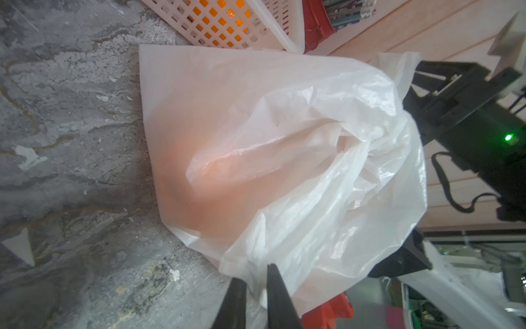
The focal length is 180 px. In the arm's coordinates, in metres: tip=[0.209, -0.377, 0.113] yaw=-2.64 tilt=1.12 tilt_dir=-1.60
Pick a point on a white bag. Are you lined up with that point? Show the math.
White bag: at (283, 139)
Where the gripper would land, going straight down: (173, 266)
Offset right in the image: about -0.005 m (as if seen from straight overhead; perspective puts the point's pixel right of the landing spot)
Offset up in the image: about 0.062 m
Image right, in the arm's axes = (cos(yaw), sin(yaw)) = (cos(-2.64), sin(-2.64)) = (-0.877, -0.481)
Image up, in the arm's axes = (-sin(yaw), cos(yaw)) = (0.481, -0.877)
Move = offset right * image right + offset up * image up = -0.005 * (-0.877, -0.481) + 0.062 * (0.481, -0.877) = (0.034, -0.052) m
Target = tip + move = (0.209, -0.377) + (0.034, -0.052) = (0.243, -0.429) m
Distance to move = sqrt(0.034^2 + (-0.052)^2) = 0.062 m
Lined up (within 0.02 m)? 0.062 >= 0.02, so no
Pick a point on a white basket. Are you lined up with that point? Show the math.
White basket: at (231, 23)
Where the gripper would land, going straight down: (173, 266)
Offset right in the image: about -0.019 m (as if seen from straight overhead; perspective puts the point's pixel right of the landing spot)
Offset up in the image: about 0.190 m
Image right, in the arm's axes = (cos(yaw), sin(yaw)) = (cos(-2.64), sin(-2.64)) = (-0.877, -0.481)
Image up, in the arm's axes = (-sin(yaw), cos(yaw)) = (0.481, -0.877)
Move = offset right * image right + offset up * image up = -0.019 * (-0.877, -0.481) + 0.190 * (0.481, -0.877) = (0.108, -0.157) m
Target = tip + move = (0.209, -0.377) + (0.108, -0.157) = (0.317, -0.534) m
Distance to move = sqrt(0.108^2 + (-0.157)^2) = 0.191 m
Lined up (within 0.02 m)? 0.191 >= 0.02, so no
